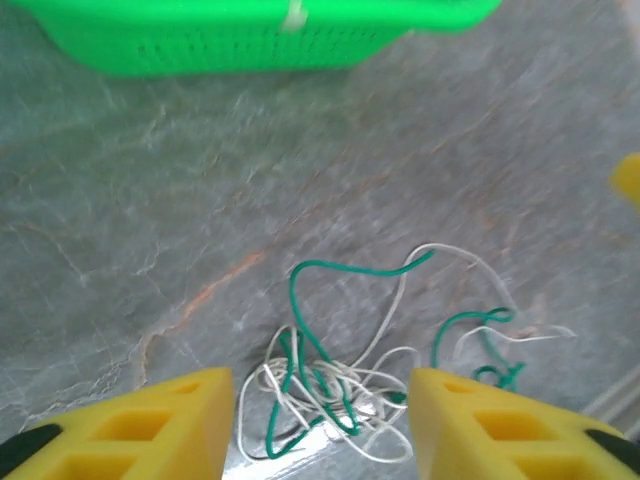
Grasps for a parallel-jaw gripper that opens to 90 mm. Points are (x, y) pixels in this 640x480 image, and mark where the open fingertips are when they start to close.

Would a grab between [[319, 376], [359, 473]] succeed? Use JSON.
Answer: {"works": false, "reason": "slips"}

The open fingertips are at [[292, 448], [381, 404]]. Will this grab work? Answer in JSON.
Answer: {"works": true}

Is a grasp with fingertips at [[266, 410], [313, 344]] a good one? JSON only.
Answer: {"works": false, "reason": "slips"}

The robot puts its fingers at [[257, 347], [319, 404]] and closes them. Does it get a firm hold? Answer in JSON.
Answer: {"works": true}

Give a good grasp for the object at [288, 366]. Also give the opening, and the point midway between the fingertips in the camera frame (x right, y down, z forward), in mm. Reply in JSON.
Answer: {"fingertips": [[270, 343], [311, 407]], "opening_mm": 42, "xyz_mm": [-13, 73, 212]}

